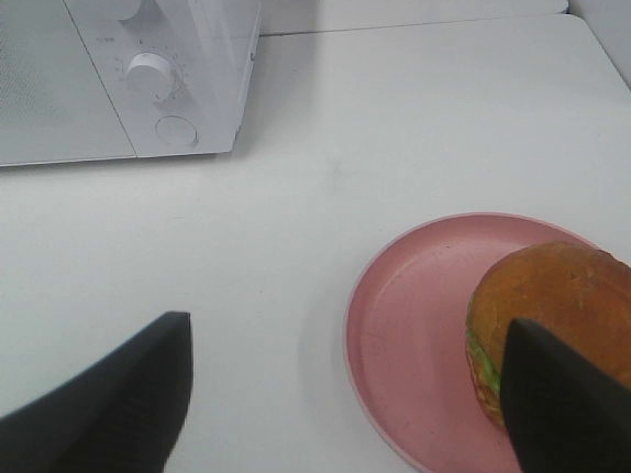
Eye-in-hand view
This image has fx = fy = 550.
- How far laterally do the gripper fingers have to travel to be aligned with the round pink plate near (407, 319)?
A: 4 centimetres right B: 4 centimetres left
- A
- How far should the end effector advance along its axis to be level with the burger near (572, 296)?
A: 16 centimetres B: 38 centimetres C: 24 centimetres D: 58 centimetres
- A
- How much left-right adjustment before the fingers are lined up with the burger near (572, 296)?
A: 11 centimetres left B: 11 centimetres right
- B
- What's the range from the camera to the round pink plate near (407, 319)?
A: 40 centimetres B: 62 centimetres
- A
